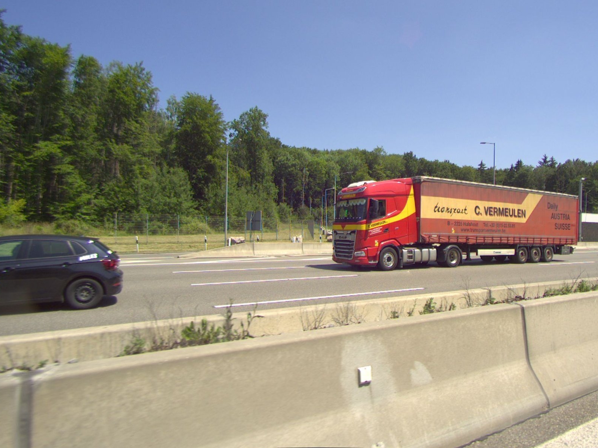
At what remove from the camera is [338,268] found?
14679mm

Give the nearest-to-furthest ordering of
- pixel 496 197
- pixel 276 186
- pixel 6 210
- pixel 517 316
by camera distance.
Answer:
pixel 517 316
pixel 496 197
pixel 6 210
pixel 276 186

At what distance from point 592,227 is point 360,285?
58.4m

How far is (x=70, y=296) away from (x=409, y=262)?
12538 mm

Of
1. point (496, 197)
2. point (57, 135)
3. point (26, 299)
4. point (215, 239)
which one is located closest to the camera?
point (26, 299)

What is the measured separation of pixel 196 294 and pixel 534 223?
19.7m

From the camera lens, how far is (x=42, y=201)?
55990 mm

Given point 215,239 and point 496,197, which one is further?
point 215,239

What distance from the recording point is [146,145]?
1784 inches

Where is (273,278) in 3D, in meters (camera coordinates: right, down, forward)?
(-0.79, 1.64, 11.46)

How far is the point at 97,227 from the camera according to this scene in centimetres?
4022

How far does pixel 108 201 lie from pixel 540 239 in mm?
41733

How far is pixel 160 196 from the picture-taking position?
44862mm

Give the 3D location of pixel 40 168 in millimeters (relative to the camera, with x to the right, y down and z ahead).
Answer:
(-32341, -6631, 48267)

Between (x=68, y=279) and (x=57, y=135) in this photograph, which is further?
(x=57, y=135)

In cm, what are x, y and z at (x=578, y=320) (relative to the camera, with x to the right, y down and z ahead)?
(286, 95, 359)

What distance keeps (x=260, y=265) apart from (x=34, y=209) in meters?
43.5

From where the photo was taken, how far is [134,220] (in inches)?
1675

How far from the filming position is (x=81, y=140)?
1880 inches

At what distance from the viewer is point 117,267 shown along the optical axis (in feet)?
25.4

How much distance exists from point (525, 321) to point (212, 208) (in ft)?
168

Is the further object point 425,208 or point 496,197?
point 496,197

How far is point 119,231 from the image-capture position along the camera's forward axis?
40794mm
